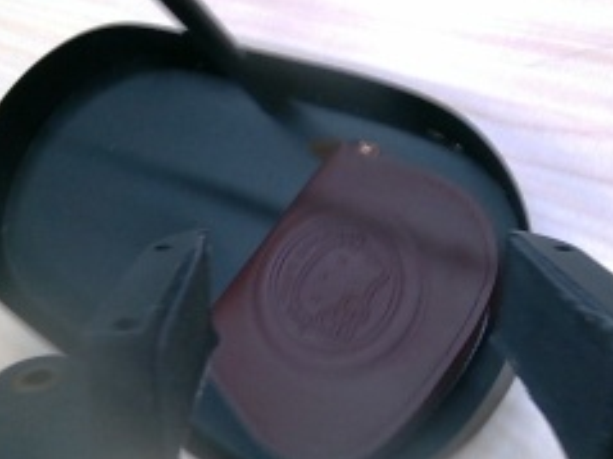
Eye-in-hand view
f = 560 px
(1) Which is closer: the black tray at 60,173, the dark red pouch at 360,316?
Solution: the dark red pouch
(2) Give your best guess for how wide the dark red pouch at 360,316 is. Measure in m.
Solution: 0.107 metres
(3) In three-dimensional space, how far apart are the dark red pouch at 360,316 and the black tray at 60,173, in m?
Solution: 0.212 metres
